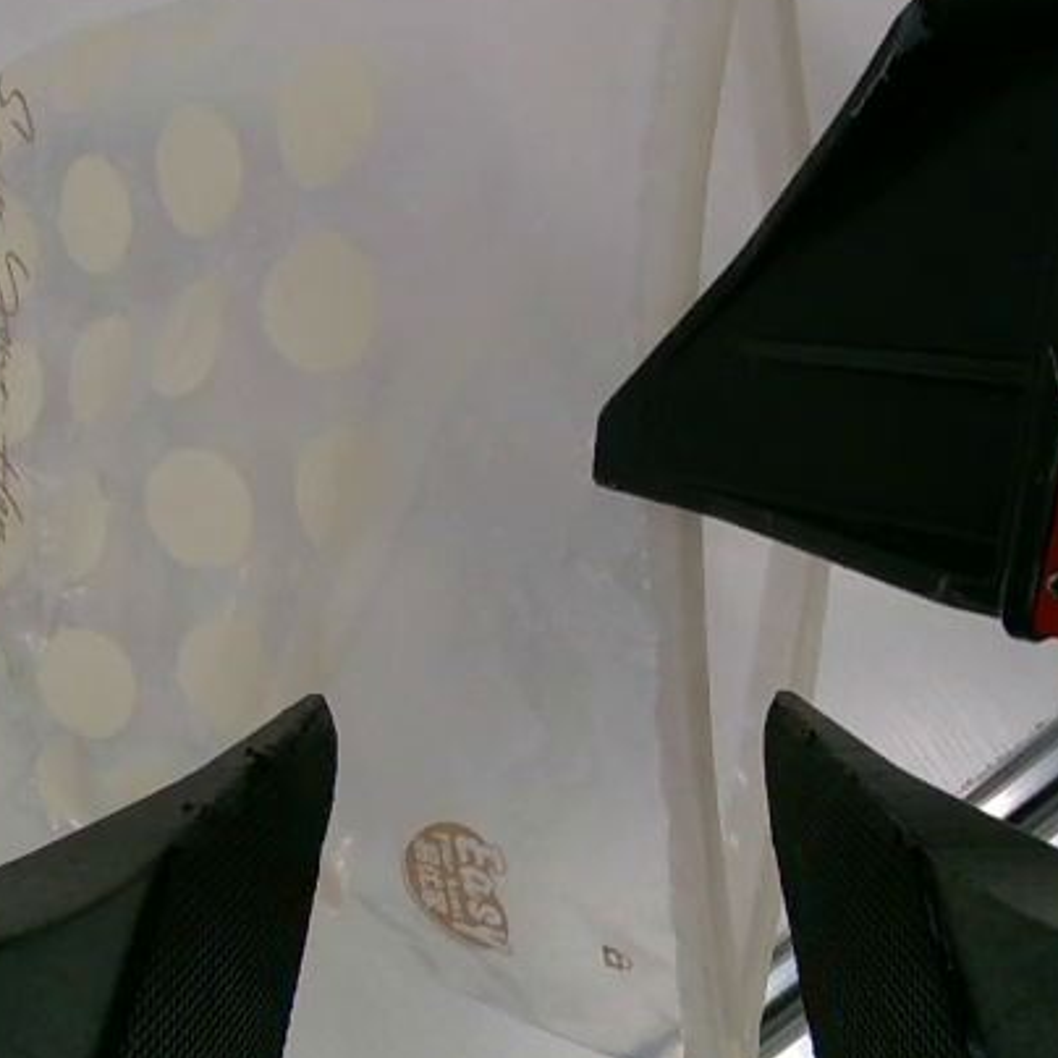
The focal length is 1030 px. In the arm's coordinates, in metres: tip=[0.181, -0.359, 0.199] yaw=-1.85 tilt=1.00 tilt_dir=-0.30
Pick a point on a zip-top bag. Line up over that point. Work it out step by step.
Zip-top bag: at (498, 564)
Going straight down, the gripper lands at: (529, 706)
Error right in the image ≈ -0.010 m
Error up in the image ≈ 0.046 m
Image right, in the arm's axes = (cos(yaw), sin(yaw)) = (cos(-1.85), sin(-1.85)) = (-0.276, -0.961)
Image up, in the arm's axes = (-sin(yaw), cos(yaw)) = (0.961, -0.276)
Move = error right × image right + error up × image up = -0.010 × (-0.276, -0.961) + 0.046 × (0.961, -0.276) = (0.047, -0.003) m
Goal = tip + move = (0.181, -0.359) + (0.047, -0.003) = (0.228, -0.362) m
Distance to move = √(0.047² + (-0.003)²) = 0.047 m
Lined up before moving (within 0.02 m)? 0.047 ≥ 0.02, so no
